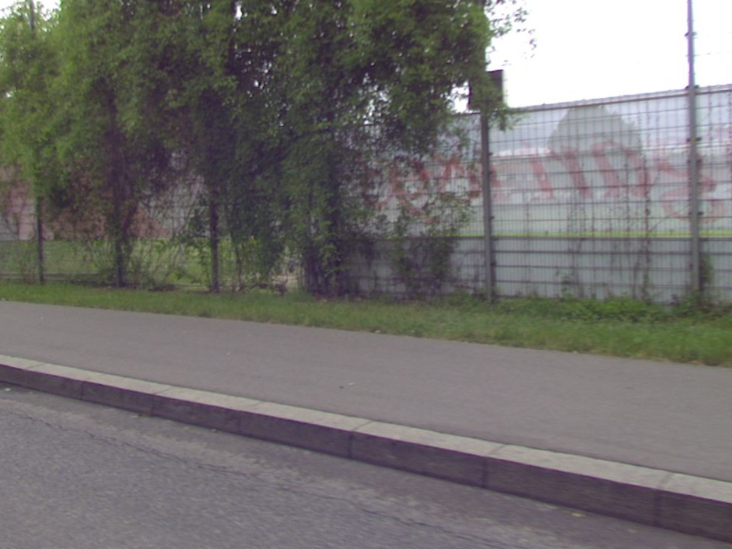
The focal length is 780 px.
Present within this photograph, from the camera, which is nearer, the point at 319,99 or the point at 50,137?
the point at 319,99

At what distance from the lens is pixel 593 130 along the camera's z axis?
10131 millimetres

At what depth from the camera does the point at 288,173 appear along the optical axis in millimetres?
12008

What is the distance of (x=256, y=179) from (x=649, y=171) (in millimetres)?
5871

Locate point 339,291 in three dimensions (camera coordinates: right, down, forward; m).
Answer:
(-0.44, 0.25, 12.21)

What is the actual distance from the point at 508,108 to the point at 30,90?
1037cm

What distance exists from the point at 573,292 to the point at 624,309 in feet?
2.40

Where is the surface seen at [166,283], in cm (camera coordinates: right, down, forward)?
(-379, 16, 1442)

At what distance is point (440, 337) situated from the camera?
856 cm

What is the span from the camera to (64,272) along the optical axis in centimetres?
1588

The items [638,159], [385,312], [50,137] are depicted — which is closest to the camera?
[638,159]

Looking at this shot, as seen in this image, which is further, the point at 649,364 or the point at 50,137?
the point at 50,137

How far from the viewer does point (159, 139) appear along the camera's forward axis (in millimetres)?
13151

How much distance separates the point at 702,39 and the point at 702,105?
75 centimetres

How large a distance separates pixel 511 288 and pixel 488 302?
1.24ft

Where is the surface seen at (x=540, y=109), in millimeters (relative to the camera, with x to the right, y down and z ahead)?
(2255, -2123, 10485)

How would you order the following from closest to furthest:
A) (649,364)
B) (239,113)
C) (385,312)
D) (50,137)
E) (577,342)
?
(649,364) < (577,342) < (385,312) < (239,113) < (50,137)

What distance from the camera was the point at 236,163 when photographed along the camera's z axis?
1275 centimetres

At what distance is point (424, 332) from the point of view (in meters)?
8.72

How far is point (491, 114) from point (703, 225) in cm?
282

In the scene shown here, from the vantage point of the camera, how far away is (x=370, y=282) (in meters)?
12.0

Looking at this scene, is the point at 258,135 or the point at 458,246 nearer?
the point at 458,246

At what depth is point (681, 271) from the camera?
984 centimetres
